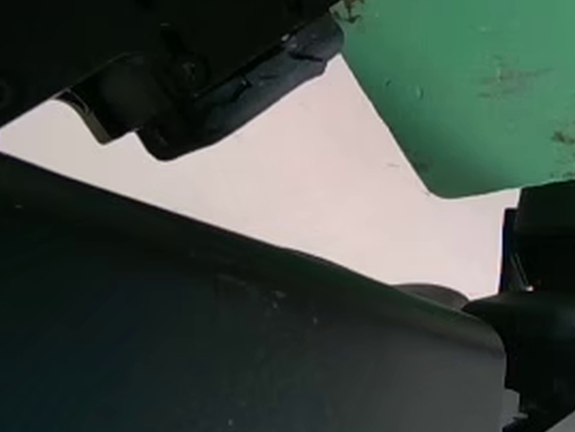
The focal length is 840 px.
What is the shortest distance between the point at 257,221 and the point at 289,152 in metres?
0.07

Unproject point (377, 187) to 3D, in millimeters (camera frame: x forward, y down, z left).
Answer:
(403, -14, -43)

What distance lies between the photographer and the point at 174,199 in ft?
1.56

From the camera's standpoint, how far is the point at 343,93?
1.192 ft

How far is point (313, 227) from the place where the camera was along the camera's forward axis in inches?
17.62

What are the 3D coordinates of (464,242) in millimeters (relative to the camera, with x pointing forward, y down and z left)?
(412, 13, -88)

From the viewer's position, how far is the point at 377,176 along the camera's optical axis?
39.7cm

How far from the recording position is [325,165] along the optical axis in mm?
406

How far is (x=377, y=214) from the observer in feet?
1.38

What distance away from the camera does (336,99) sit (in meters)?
0.37

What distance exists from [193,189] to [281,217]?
1.92 inches

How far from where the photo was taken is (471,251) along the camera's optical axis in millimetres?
416
